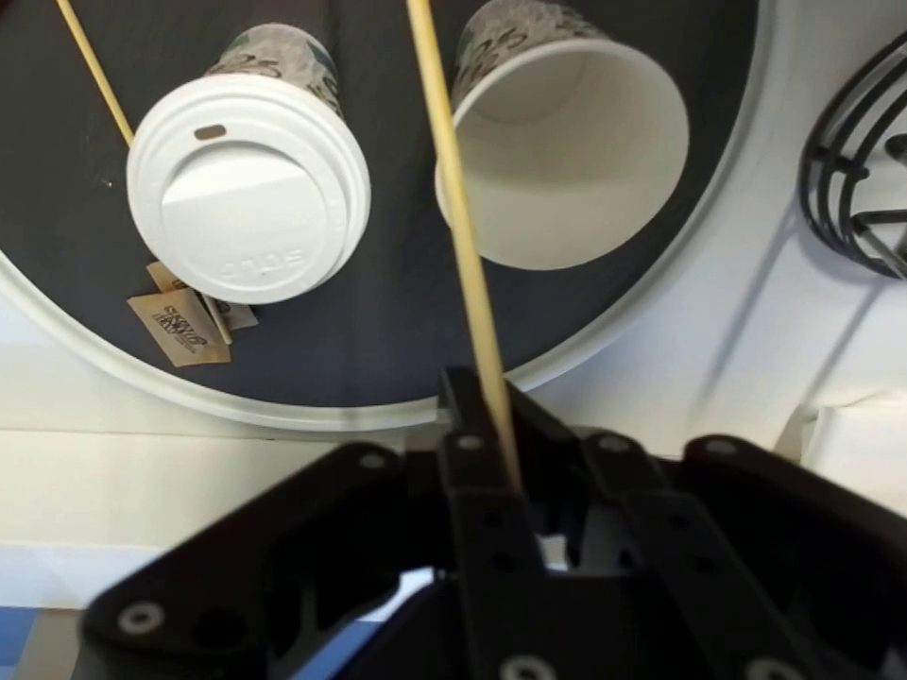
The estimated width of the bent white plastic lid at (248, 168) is 9.0 centimeters.
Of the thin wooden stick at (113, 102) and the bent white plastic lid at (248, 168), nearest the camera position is the bent white plastic lid.
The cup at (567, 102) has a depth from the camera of 32.9 centimeters.
